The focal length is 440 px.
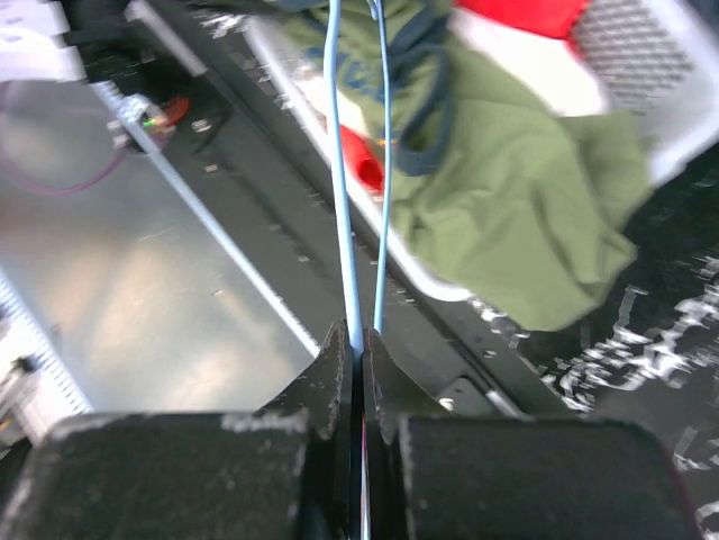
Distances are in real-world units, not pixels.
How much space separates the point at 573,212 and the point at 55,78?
0.506 meters

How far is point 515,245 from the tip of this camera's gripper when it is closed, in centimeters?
20.4

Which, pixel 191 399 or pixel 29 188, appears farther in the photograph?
pixel 29 188

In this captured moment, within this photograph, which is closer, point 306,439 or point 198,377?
point 306,439

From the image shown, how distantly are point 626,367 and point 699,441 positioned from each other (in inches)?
3.40

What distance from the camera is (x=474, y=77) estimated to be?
0.338 meters

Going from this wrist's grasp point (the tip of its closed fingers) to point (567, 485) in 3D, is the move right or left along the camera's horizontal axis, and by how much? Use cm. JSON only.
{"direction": "right", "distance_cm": 1.6}

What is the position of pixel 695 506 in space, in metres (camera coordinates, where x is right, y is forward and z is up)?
(0.301, 0.395, -0.210)

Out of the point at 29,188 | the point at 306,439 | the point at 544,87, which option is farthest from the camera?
the point at 29,188

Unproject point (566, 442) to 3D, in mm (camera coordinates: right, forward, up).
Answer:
(15, 32, -12)

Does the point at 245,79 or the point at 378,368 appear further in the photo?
the point at 245,79

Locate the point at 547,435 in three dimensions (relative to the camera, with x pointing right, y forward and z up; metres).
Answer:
(0.014, 0.033, -0.012)

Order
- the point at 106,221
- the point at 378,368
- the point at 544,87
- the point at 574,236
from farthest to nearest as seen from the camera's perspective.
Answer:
the point at 106,221 > the point at 544,87 > the point at 574,236 > the point at 378,368

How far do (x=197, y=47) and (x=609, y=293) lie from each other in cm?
56.3

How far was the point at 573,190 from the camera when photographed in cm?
30.7

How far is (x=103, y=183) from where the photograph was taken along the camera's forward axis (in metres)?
0.612

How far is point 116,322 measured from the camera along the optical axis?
61.1 cm

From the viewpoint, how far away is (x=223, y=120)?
1.777 feet

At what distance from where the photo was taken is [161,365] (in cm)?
58.6

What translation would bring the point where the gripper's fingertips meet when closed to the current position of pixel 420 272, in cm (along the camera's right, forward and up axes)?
(4.8, 21.4, 2.1)

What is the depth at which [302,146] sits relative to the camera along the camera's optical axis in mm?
515

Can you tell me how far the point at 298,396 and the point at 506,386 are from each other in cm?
41.2

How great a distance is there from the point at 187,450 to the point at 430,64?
1.171 feet

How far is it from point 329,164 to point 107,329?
0.399 metres

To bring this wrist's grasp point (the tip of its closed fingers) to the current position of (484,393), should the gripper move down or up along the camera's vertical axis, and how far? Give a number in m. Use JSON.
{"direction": "down", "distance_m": 0.102}

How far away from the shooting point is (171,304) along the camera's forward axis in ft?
1.893

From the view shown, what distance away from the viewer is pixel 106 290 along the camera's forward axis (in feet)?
2.018
